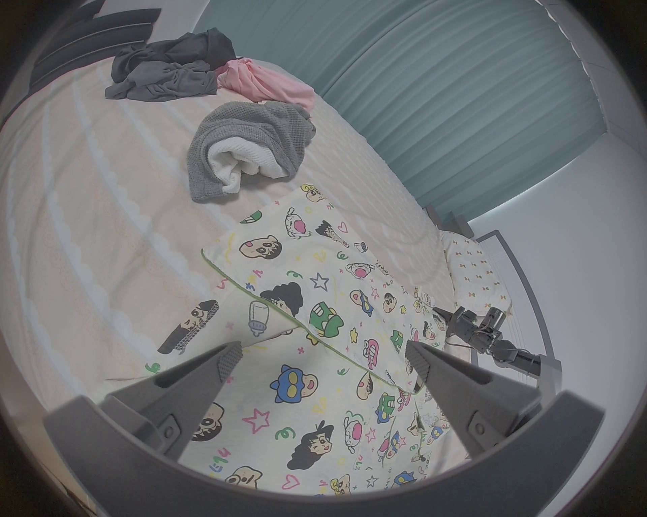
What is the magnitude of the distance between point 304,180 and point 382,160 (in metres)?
0.905

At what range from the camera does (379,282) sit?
0.337 meters

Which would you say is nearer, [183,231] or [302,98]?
[183,231]

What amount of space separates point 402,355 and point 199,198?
41.7 centimetres

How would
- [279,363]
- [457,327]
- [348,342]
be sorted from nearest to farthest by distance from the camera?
1. [279,363]
2. [348,342]
3. [457,327]

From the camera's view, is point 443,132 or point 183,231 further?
point 443,132

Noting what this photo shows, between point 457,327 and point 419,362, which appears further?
point 457,327

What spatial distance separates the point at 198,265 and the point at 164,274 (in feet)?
0.112

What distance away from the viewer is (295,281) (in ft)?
0.711

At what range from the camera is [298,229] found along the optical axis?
10.18 inches

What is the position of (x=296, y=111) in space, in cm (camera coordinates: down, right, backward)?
(-24.5, -4.4, -23.5)

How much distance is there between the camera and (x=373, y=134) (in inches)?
45.86

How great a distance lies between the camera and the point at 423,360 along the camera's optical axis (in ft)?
0.228

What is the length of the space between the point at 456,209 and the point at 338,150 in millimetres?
1477

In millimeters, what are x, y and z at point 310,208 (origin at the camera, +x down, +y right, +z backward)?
(-84, -21, -288)

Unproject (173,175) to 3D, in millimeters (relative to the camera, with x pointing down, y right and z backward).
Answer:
(-105, -187, -165)

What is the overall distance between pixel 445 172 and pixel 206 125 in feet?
5.444

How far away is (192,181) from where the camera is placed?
170mm

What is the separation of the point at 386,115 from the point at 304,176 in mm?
1247

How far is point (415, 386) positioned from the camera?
0.274 m

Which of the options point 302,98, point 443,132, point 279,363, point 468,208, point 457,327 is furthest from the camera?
point 468,208

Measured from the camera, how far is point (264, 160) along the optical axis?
19.6cm

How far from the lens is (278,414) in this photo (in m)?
0.132
